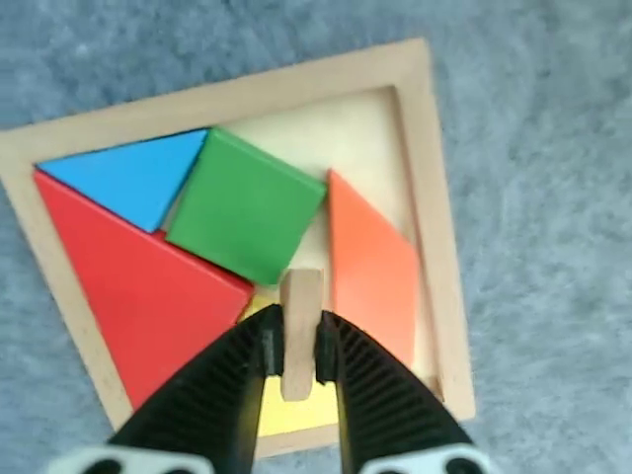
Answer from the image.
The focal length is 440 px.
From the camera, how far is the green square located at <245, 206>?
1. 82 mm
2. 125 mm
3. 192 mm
2. 125 mm
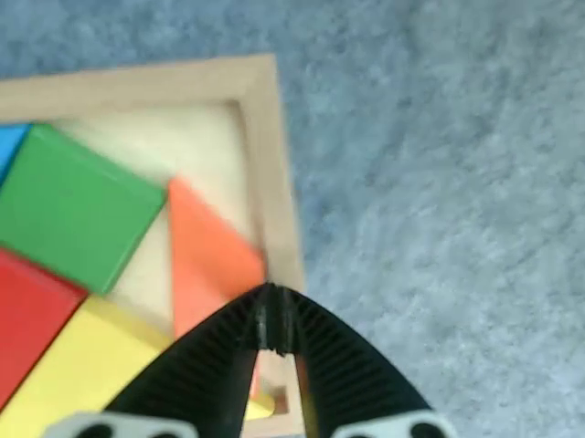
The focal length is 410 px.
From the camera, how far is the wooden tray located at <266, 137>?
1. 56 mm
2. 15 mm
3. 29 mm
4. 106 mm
4. 106 mm
